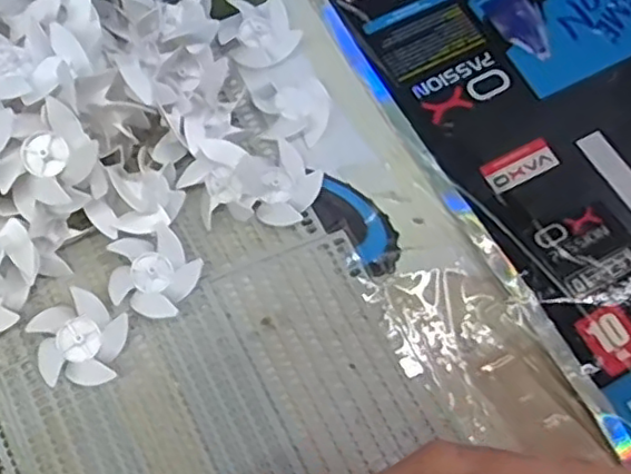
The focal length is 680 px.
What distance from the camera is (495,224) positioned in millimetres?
333

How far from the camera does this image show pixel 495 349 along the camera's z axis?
316 millimetres

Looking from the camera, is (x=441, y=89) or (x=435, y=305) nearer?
(x=435, y=305)

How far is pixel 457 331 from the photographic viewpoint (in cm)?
31.7

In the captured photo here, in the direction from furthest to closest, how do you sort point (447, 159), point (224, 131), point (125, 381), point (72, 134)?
point (447, 159)
point (224, 131)
point (125, 381)
point (72, 134)

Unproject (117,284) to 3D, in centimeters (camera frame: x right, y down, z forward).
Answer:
(-8.5, 2.0, 28.0)

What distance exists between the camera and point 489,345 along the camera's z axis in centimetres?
31.7

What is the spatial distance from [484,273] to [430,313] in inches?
1.25

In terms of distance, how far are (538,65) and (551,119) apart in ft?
0.103

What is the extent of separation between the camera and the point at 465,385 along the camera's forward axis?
31.0 cm

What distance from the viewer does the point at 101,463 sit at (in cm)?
26.6

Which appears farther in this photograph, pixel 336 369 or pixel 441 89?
pixel 441 89

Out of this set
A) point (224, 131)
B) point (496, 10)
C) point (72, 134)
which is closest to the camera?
point (72, 134)

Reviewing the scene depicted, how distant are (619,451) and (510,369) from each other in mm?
51

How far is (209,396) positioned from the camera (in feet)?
0.932

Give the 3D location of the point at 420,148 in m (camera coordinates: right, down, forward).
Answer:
(0.049, -0.043, 0.342)

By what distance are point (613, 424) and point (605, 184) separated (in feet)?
0.369

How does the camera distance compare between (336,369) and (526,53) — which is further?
(526,53)

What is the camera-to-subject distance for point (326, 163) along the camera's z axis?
33.2cm

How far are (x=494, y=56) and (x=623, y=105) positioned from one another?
6.6 centimetres

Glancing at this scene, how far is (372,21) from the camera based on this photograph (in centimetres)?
36.1

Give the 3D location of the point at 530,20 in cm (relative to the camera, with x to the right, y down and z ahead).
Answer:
(10.9, -11.4, 37.6)

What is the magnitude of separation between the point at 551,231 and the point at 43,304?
0.233 metres
